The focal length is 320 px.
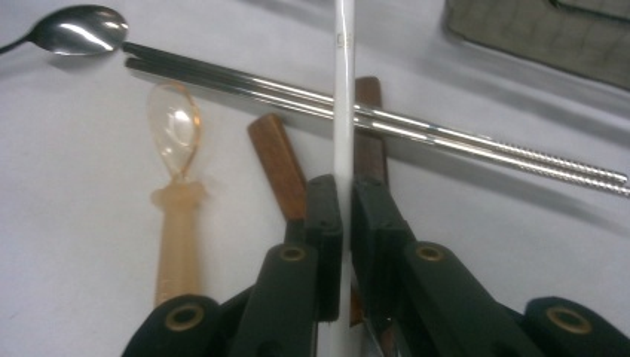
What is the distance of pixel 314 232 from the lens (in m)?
0.07

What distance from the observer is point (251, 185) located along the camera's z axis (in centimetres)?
15.3

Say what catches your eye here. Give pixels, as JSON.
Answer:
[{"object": "white stick", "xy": [342, 95]}]

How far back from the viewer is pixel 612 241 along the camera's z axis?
120 millimetres

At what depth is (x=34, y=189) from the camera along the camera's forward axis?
0.18 meters

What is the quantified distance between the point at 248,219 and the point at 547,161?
130 millimetres

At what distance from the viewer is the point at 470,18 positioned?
14.3 cm

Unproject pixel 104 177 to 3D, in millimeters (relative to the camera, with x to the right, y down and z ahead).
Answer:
(-111, -1, 169)

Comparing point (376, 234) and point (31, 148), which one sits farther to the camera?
point (31, 148)

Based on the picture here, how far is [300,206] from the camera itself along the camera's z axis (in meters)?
0.13

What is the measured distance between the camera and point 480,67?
147 mm

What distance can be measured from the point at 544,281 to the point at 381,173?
0.240 feet

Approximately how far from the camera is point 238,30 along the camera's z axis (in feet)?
0.59

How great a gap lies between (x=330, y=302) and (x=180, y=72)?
0.510 ft

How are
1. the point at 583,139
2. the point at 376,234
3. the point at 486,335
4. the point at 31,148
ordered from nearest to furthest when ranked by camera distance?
1. the point at 486,335
2. the point at 376,234
3. the point at 583,139
4. the point at 31,148

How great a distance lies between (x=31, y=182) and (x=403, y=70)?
208 mm

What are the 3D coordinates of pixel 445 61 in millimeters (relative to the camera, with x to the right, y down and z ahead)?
(62, -55, 151)

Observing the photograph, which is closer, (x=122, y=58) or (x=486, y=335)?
(x=486, y=335)
